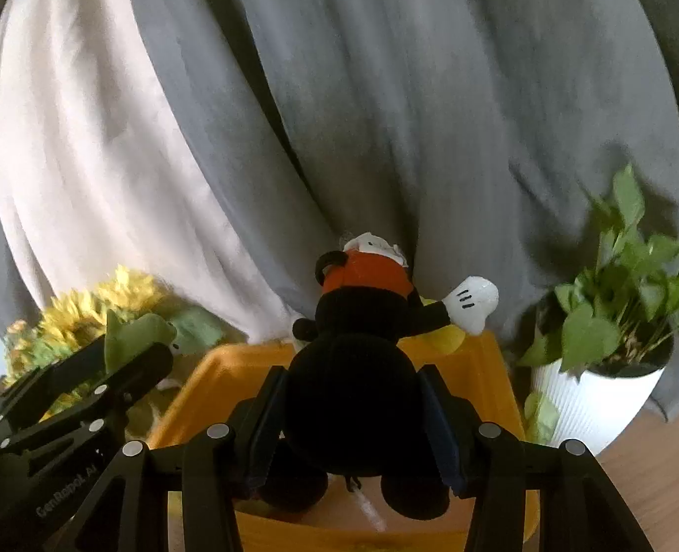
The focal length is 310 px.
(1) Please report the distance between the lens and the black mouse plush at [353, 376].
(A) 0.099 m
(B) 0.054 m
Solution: (A) 0.099 m
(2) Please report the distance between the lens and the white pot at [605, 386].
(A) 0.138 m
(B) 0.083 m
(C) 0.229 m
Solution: (A) 0.138 m
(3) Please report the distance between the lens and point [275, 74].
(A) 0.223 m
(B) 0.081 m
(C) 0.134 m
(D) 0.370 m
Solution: (A) 0.223 m
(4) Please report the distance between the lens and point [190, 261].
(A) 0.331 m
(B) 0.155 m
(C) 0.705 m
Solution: (A) 0.331 m
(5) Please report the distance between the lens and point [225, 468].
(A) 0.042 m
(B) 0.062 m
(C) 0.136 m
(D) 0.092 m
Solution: (B) 0.062 m
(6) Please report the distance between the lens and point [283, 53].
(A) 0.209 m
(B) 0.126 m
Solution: (A) 0.209 m
